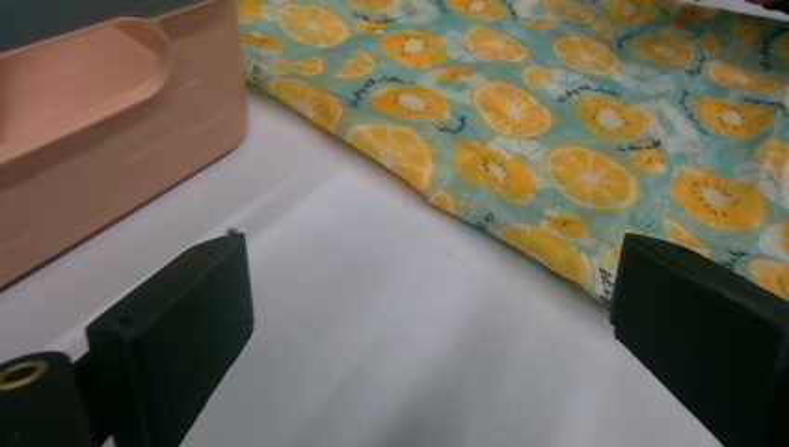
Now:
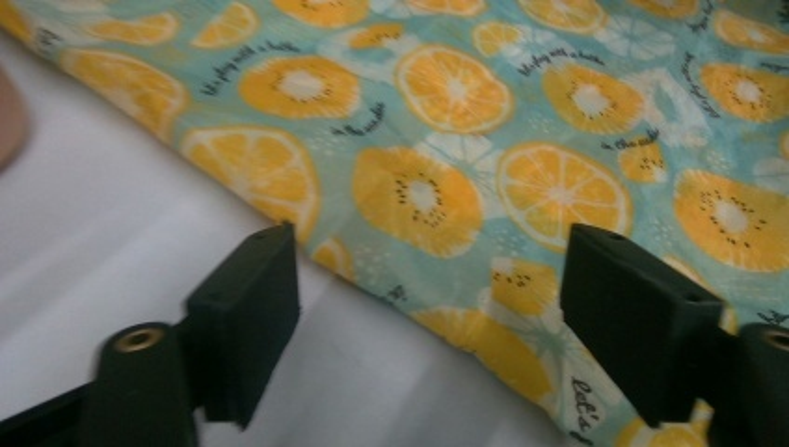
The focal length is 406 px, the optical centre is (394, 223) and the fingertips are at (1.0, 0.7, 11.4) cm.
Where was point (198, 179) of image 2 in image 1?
[352, 156]
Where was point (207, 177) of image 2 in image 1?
[359, 153]
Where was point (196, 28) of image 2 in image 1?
[336, 67]
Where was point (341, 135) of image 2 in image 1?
[443, 131]
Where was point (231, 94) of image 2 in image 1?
[368, 106]
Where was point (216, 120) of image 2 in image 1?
[366, 119]
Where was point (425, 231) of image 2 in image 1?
[502, 188]
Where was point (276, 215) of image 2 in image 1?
[407, 174]
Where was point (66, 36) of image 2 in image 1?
[265, 69]
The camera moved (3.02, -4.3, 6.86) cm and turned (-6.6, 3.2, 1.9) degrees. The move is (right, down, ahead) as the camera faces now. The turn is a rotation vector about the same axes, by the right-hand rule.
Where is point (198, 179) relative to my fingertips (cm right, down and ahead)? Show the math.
In image 1: (352, 156)
Lens distortion: small
Corrected for the turn = (352, 156) rotated by (6.6, -3.2, -1.9) degrees = (324, 108)
Parallax in x = 324 - 198 = 126 px
Pixels from centre = 324 - 394 = -70 px
Depth = (focal length * move right - pixels from centre * move ahead) / parallax = (406 * 3.02 - (-70) * 6.86) / 126 = (1226.12 - (-480.2)) / 126 = 1706.32 / 126 = 13.5 cm
Right of the camera = (x - centre x) * depth / focal length = (198 - 394) * 13.5 / 406 = -6.5 cm
Down from the camera = (y - centre y) * depth / focal length = (179 - 223) * 13.5 / 406 = -1.5 cm
Offset = (right, down, depth) - fingertips = (-6.5, -1.5, 13.5) - (1.0, 0.7, 11.4) = (-7.5, -2.2, 2.1) cm
Between the fingers? no
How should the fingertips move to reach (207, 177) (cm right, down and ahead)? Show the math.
In image 1: (359, 153)
Lens distortion: small
Corrected for the turn = (359, 153) rotated by (6.6, -3.2, -1.9) degrees = (332, 105)
Parallax in x = 332 - 207 = 125 px
Pixels from centre = 332 - 394 = -62 px
Depth = (focal length * move right - pixels from centre * move ahead) / parallax = (406 * 3.02 - (-62) * 6.86) / 125 = (1226.12 - (-425.32)) / 125 = 1651.44 / 125 = 13.2 cm
Right of the camera = (x - centre x) * depth / focal length = (207 - 394) * 13.2 / 406 = -6.1 cm
Down from the camera = (y - centre y) * depth / focal length = (177 - 223) * 13.2 / 406 = -1.5 cm
Offset = (right, down, depth) - fingertips = (-6.1, -1.5, 13.2) - (1.0, 0.7, 11.4) = (-7.1, -2.2, 1.8) cm
Between the fingers? no
